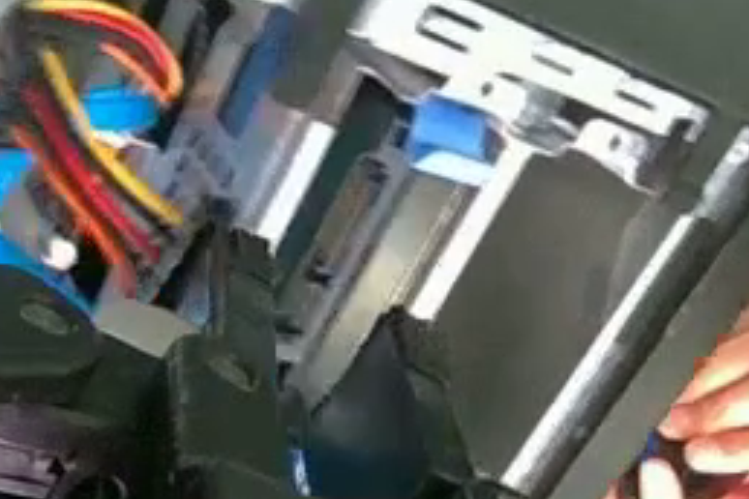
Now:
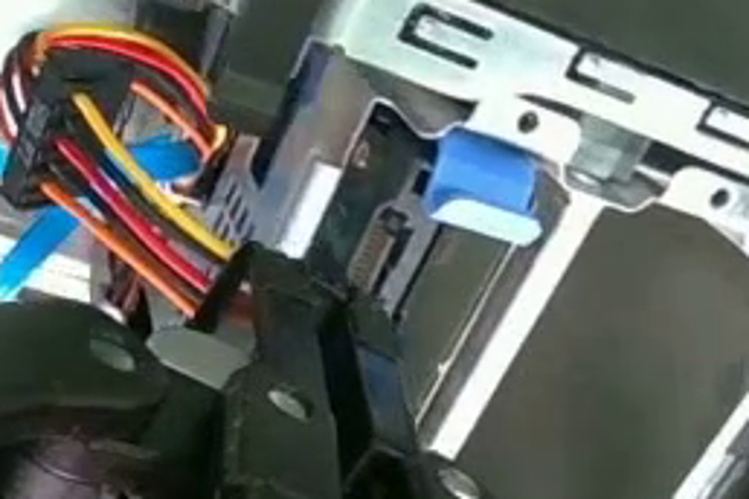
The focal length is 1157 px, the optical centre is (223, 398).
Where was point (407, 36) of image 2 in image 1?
[421, 29]
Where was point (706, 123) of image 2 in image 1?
[621, 89]
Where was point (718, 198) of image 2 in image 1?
[613, 143]
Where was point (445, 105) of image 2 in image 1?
[418, 74]
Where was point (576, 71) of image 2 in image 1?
[536, 53]
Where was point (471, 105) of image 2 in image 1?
[443, 76]
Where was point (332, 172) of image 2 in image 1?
[324, 129]
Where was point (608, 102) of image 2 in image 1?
[554, 75]
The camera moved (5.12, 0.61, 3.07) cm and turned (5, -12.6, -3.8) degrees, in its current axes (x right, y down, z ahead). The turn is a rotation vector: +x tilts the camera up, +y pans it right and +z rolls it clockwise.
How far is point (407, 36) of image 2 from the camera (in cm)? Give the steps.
In image 1: (421, 29)
Lens distortion: small
Without the rotation = (421, 29) rotated by (-5, 12.6, 3.8) degrees = (712, 140)
Disparity in x = 712 − 407 = 305 px
Pixels from centre = 712 − 223 = 489 px
Depth = (focal length × move right − pixels from centre × move ahead) / disparity = (1157 × 5.12 − 489 × 3.07) / 305 = (5923.84 − 1501.23) / 305 = 4422.61 / 305 = 14.5 cm
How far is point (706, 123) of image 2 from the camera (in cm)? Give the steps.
In image 1: (621, 89)
Lens distortion: small
Without the rotation = (621, 89) rotated by (-5, 12.6, 3.8) degrees = (942, 206)
Disparity in x = 942 − 706 = 236 px
Pixels from centre = 942 − 223 = 719 px
Depth = (focal length × move right − pixels from centre × move ahead) / disparity = (1157 × 5.12 − 719 × 3.07) / 236 = (5923.84 − 2207.33) / 236 = 3716.51 / 236 = 15.7 cm
